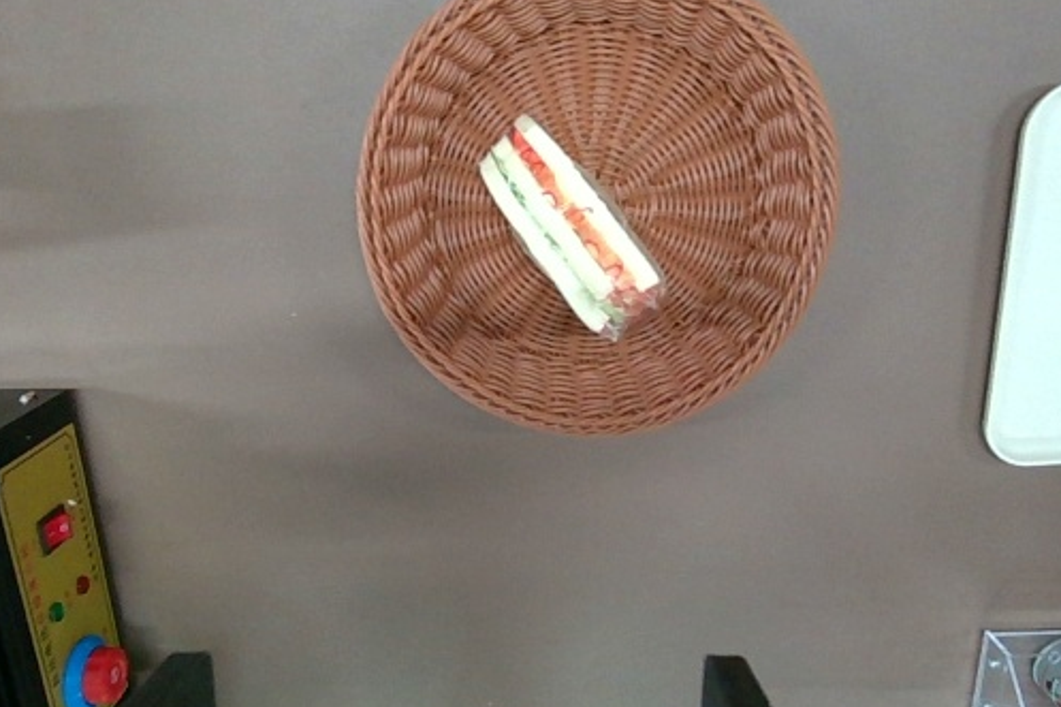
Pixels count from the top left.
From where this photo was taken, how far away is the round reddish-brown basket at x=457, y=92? The round reddish-brown basket at x=457, y=92 sits about 52.4 centimetres away.
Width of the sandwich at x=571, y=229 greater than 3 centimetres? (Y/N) Y
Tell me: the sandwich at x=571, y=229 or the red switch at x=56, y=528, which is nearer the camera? The sandwich is closer to the camera.
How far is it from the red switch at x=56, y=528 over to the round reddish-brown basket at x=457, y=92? Around 40.9 centimetres, point to point.
